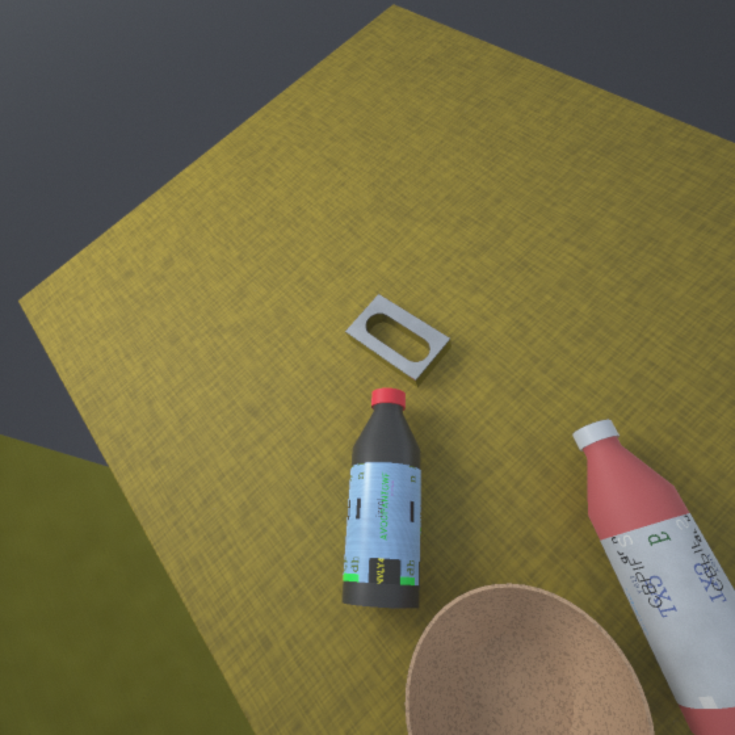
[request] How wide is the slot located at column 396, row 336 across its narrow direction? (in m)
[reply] 0.026
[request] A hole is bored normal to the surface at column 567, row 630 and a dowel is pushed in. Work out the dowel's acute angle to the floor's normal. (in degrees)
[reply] 51
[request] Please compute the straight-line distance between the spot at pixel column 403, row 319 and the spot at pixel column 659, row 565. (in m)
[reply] 0.278
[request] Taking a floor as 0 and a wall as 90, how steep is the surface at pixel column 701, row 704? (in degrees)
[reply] 51
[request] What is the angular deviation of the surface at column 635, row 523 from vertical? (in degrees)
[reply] 67
